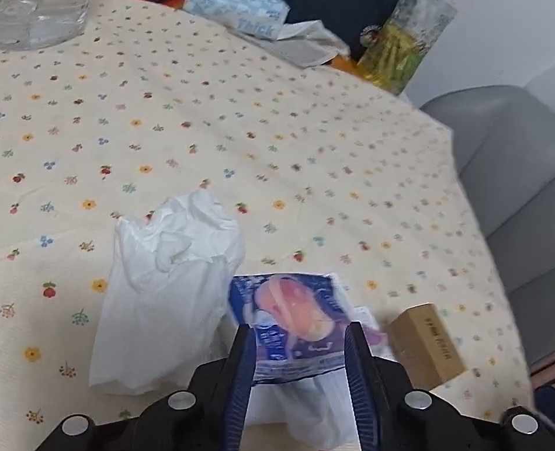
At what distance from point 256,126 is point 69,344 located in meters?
0.22

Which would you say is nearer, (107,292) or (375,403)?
(375,403)

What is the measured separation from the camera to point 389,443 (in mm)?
61

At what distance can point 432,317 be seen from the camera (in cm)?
18.2

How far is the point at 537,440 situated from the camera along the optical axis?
50mm

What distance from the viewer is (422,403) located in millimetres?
69

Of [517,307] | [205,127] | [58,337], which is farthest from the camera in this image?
[517,307]

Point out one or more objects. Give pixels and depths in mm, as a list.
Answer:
- blue tissue pack [292,319]: 147 mm
- crumpled white tissue [167,296]: 142 mm

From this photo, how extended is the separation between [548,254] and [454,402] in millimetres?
431

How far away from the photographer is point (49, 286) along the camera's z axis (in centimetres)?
14.1

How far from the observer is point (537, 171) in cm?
50.1

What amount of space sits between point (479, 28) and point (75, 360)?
3.616ft

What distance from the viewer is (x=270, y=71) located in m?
0.38

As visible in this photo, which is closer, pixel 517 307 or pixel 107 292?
pixel 107 292

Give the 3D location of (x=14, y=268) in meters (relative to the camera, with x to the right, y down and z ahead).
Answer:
(-0.126, 0.018, 0.137)

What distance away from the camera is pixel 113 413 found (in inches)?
4.65

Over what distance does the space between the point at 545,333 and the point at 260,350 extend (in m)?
0.50

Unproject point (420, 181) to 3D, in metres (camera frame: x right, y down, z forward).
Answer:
(0.149, -0.047, 0.354)
